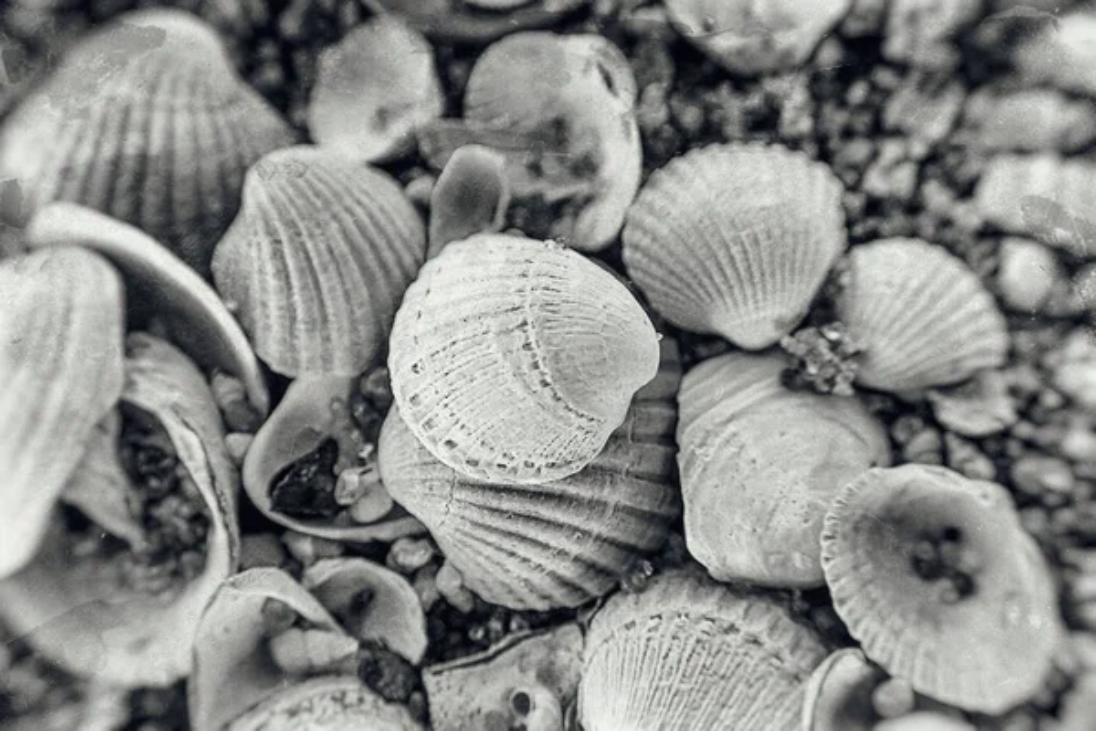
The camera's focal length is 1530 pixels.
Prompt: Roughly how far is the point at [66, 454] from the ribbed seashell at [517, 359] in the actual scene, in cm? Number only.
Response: 4.4

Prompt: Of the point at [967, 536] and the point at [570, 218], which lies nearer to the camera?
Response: point at [967, 536]

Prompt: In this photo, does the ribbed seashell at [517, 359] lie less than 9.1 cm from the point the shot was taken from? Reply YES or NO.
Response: NO.

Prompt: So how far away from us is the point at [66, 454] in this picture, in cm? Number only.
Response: 14.2

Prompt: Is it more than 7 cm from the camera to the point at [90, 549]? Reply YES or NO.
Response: YES.

